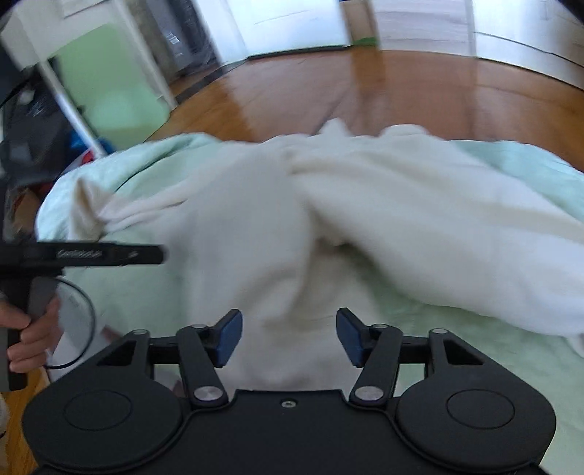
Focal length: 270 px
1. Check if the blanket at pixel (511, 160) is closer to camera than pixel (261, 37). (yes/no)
yes
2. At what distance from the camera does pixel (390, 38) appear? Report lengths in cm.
approx. 86.5 cm
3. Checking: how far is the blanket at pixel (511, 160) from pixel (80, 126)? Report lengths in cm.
approx. 105.1 cm
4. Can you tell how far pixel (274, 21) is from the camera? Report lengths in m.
approx. 1.089 m
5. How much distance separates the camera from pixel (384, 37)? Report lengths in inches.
approx. 34.4 in
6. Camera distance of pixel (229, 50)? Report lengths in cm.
approx. 139.9 cm
